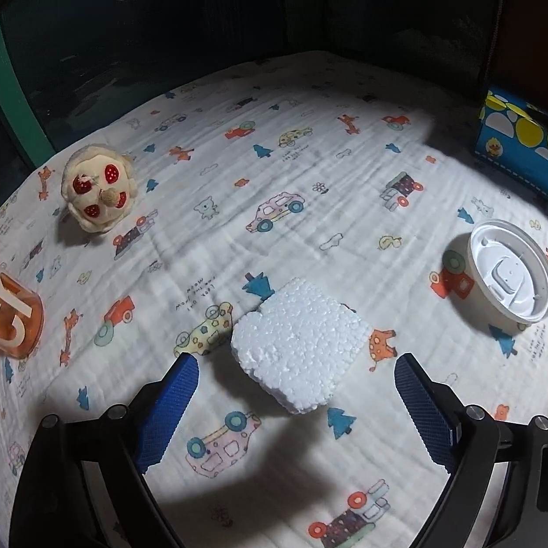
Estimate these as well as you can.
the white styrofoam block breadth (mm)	58
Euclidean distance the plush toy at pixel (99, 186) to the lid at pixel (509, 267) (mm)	352
